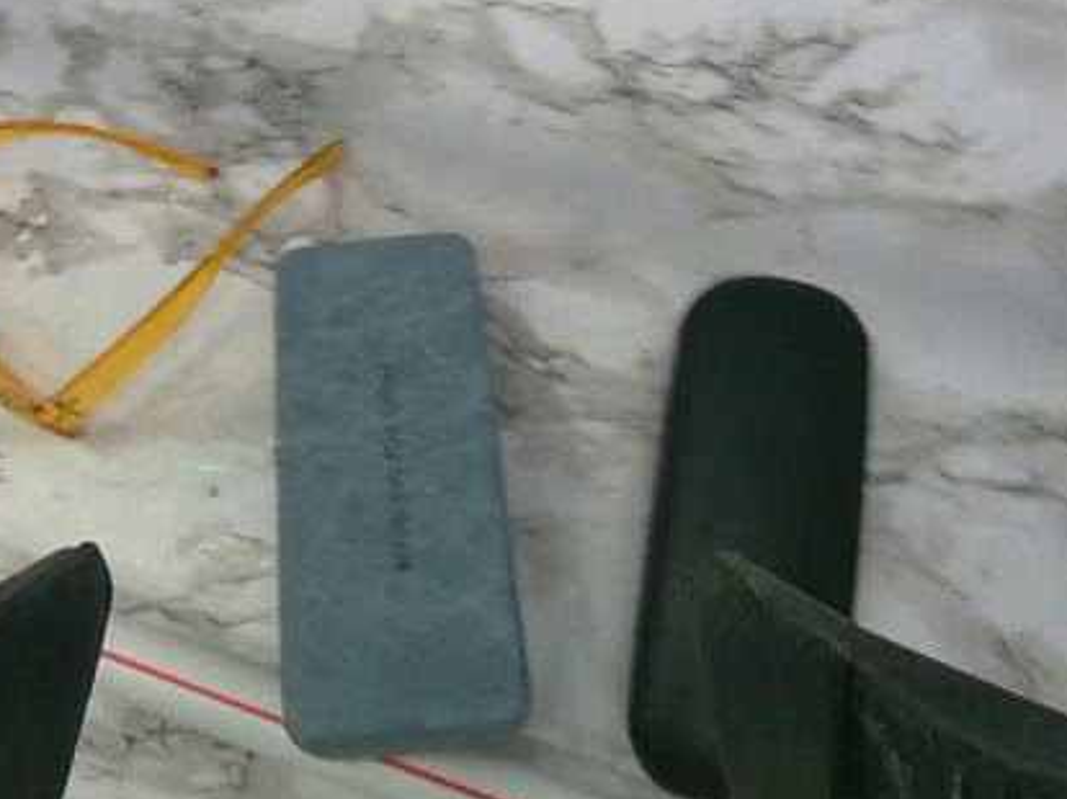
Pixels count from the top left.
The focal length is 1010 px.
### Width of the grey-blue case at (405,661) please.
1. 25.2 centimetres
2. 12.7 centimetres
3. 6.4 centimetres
3

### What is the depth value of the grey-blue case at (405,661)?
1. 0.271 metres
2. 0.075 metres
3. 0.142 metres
1

